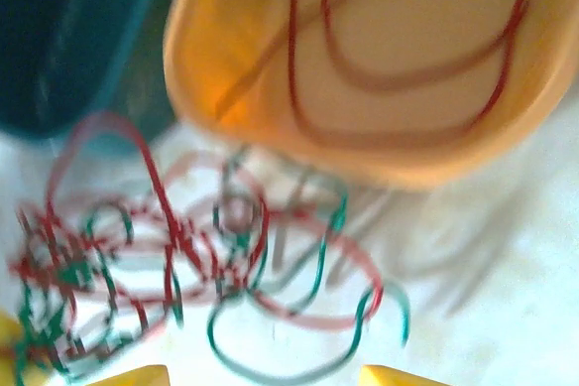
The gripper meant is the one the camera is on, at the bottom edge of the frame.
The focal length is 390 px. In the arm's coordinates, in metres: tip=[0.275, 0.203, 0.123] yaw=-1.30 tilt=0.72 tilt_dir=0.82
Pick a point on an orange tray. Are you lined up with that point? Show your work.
Orange tray: at (397, 73)
Spot straight below the gripper: (357, 336)
Gap right in the picture ≈ 0.027 m
Gap up in the picture ≈ 0.135 m
Picture right, in the arm's axes = (cos(yaw), sin(yaw)) = (cos(-1.30), sin(-1.30)) = (0.267, -0.964)
Picture up, in the arm's axes = (-sin(yaw), cos(yaw)) = (0.964, 0.267)
Move = gap right * picture right + gap up * picture up = 0.027 * (0.267, -0.964) + 0.135 * (0.964, 0.267) = (0.137, 0.010) m
Target = tip + move = (0.275, 0.203) + (0.137, 0.010) = (0.412, 0.213) m
Distance to move = sqrt(0.137^2 + 0.010^2) = 0.137 m
Lined up (within 0.02 m)? 0.137 >= 0.02, so no
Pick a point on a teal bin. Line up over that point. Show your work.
Teal bin: at (38, 62)
Spot straight below the gripper: (357, 336)
Gap right in the picture ≈ -0.234 m
Gap up in the picture ≈ 0.201 m
Picture right, in the arm's axes = (cos(yaw), sin(yaw)) = (cos(-1.30), sin(-1.30)) = (0.267, -0.964)
Picture up, in the arm's axes = (-sin(yaw), cos(yaw)) = (0.964, 0.267)
Move = gap right * picture right + gap up * picture up = -0.234 * (0.267, -0.964) + 0.201 * (0.964, 0.267) = (0.131, 0.279) m
Target = tip + move = (0.275, 0.203) + (0.131, 0.279) = (0.406, 0.482) m
Distance to move = sqrt(0.131^2 + 0.279^2) = 0.308 m
Lined up before moving (within 0.02 m)? 0.308 >= 0.02, so no
